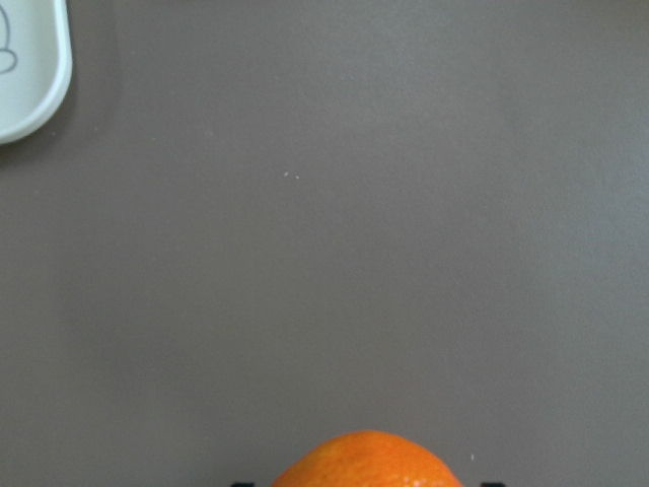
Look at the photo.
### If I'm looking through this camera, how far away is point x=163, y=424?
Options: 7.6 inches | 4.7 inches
7.6 inches

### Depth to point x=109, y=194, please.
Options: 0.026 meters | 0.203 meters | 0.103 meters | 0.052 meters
0.203 meters

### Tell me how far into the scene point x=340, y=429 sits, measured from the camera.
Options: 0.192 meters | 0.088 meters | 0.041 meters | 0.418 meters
0.192 meters

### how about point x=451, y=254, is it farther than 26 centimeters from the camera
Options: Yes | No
No

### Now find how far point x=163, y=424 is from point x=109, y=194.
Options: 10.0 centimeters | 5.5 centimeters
10.0 centimeters

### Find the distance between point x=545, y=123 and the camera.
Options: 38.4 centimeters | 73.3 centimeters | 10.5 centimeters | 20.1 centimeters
20.1 centimeters

